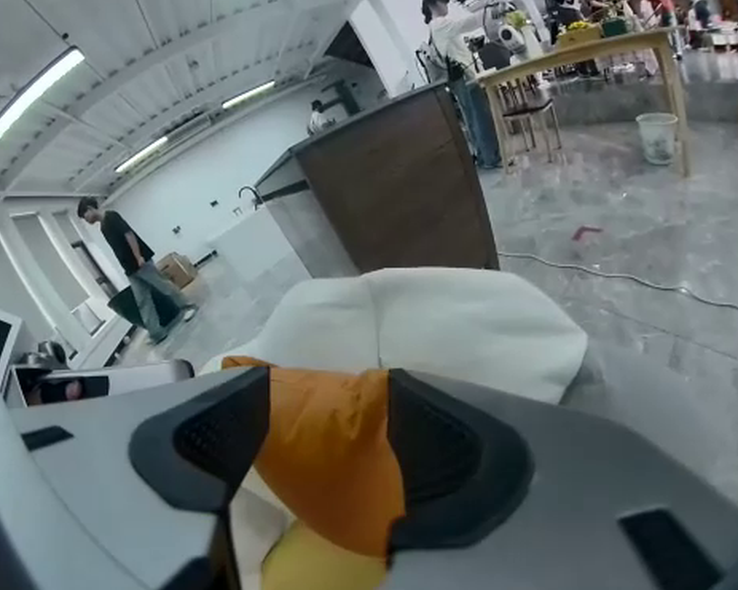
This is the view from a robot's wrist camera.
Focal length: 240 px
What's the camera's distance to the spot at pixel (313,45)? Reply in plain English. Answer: From where the picture was taken, the spot at pixel (313,45) is about 2.94 m away.
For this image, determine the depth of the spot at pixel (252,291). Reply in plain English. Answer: Measured from the camera, the spot at pixel (252,291) is 2.05 m away.
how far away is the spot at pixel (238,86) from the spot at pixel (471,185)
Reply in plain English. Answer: The spot at pixel (238,86) lies at a distance from the spot at pixel (471,185) of about 4.65 m.
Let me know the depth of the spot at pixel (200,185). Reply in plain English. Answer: The z-distance from the camera to the spot at pixel (200,185) is 3.52 m.
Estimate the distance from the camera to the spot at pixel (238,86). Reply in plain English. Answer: From the look of it, the spot at pixel (238,86) is 2.79 m from the camera.
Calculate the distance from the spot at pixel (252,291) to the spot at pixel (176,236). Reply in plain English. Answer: Between the spot at pixel (252,291) and the spot at pixel (176,236), the distance is 3.30 m.
